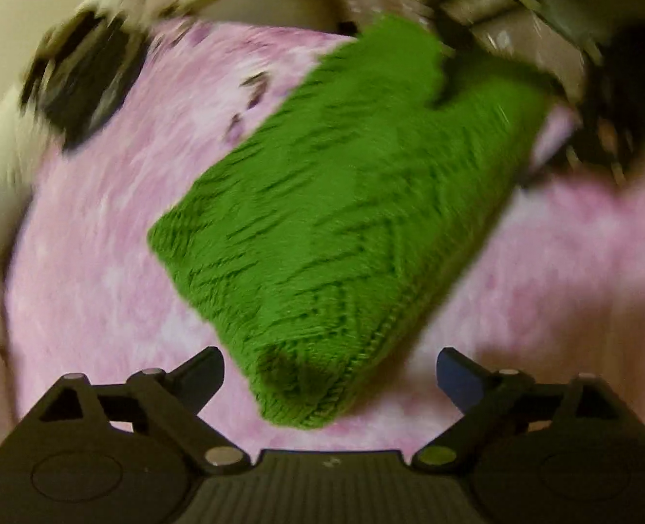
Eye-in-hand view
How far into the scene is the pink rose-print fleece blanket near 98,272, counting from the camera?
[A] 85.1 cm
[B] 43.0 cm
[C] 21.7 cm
B
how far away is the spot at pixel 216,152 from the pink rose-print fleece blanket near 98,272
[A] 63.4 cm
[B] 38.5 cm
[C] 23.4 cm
C
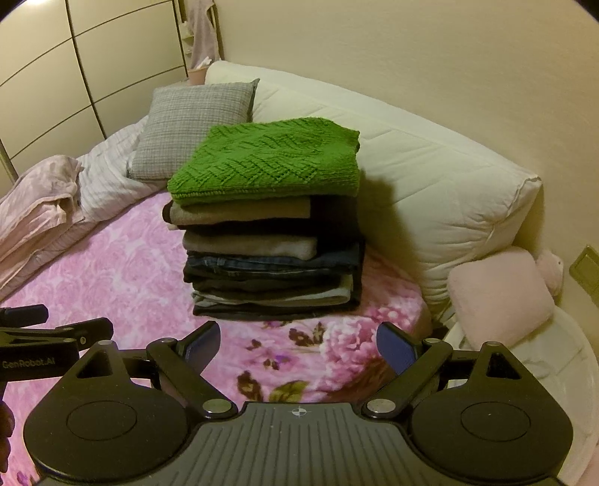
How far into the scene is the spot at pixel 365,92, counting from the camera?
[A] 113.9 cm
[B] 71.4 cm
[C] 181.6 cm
B
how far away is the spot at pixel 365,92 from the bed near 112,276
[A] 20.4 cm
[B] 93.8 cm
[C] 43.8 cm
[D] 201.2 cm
B
